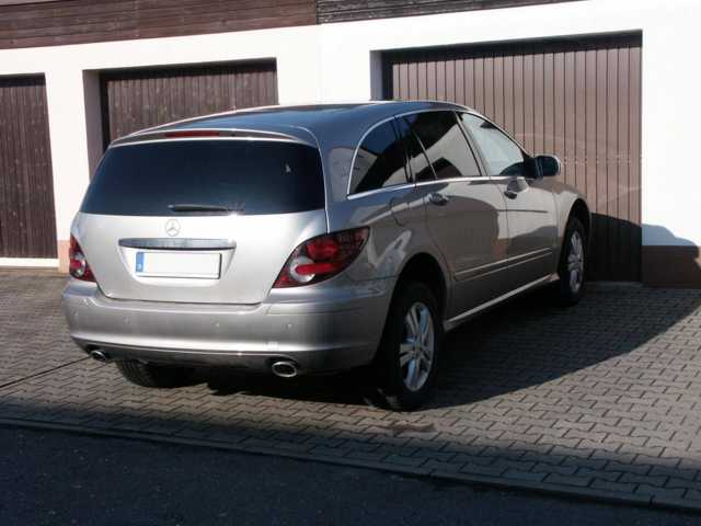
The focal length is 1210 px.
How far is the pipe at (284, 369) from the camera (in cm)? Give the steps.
Edge pixels: (270, 369), (298, 369)
Real span ~ 14.4 cm
Apparent span = 298 - 270 = 28 px
Distance from the camera = focal length * real span / apparent span = 1210 * 14.4 / 28 = 622.3 cm
